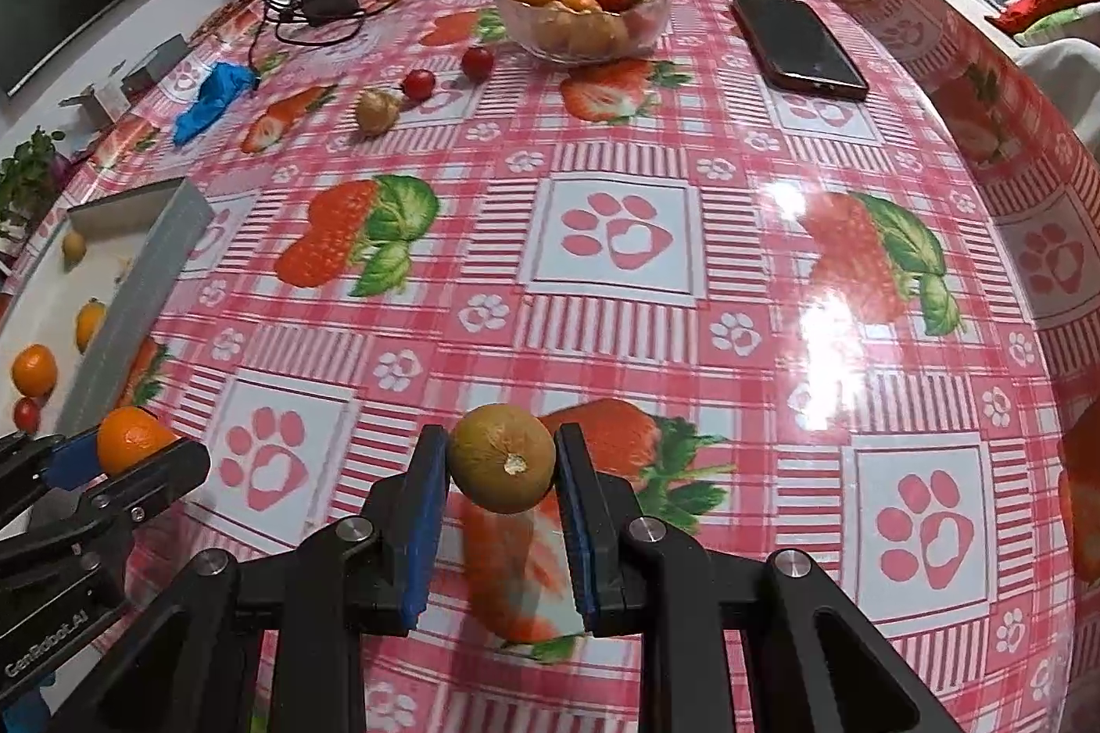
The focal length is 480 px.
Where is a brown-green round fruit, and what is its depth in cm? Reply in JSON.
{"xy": [500, 458], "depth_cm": 10.1}
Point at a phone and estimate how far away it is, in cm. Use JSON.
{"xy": [797, 44], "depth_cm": 25.3}
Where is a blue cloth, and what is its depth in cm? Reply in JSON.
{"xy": [213, 91], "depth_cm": 37.9}
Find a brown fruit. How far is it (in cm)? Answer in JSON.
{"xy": [378, 110], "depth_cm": 26.6}
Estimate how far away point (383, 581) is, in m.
0.066
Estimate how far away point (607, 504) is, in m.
0.084
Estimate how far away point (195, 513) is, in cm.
16.0
